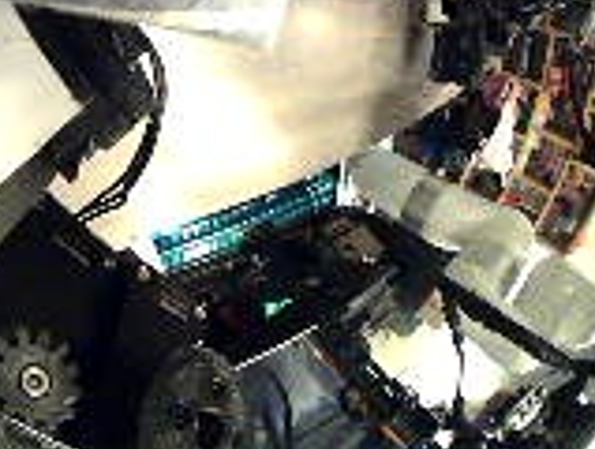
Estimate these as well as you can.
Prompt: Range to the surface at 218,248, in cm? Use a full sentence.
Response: The depth of the surface at 218,248 is 45 cm.

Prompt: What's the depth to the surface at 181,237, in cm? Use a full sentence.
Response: The distance between the lens and the surface at 181,237 is 39 cm.

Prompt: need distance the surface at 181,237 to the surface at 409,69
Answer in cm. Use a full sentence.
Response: The straight-line distance between the surface at 181,237 and the surface at 409,69 is 38 cm.

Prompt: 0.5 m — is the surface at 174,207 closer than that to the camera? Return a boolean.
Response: true

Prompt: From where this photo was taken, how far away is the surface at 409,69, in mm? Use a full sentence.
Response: Along the camera's viewing axis, the surface at 409,69 is 320 mm out.

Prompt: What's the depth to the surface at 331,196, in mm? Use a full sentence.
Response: The z-distance from the camera to the surface at 331,196 is 541 mm.

